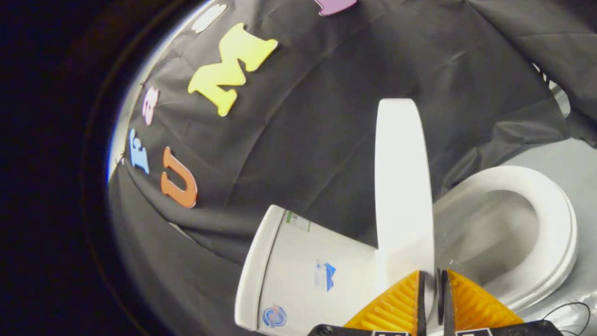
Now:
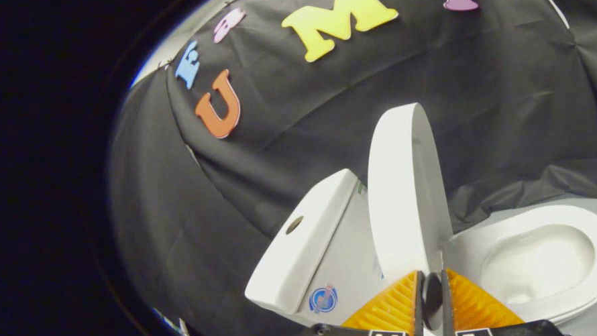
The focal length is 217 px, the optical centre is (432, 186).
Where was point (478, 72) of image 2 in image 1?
[377, 61]
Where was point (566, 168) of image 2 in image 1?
[514, 120]
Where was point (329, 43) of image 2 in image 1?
[231, 92]
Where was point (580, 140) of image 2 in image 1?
[516, 89]
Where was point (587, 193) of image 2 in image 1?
[546, 139]
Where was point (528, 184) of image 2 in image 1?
[482, 148]
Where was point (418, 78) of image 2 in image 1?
[324, 90]
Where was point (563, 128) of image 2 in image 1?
[492, 83]
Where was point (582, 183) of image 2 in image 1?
[536, 130]
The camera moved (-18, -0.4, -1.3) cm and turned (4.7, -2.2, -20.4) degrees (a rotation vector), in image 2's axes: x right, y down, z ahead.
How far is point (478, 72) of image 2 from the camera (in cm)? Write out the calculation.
Match in image 1: (377, 61)
Lens distortion: too large to triangulate
Depth by eye ≈ 75.6 cm
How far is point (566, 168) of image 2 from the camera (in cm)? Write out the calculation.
Match in image 1: (514, 120)
Lens distortion: too large to triangulate
Depth by eye ≈ 101.3 cm
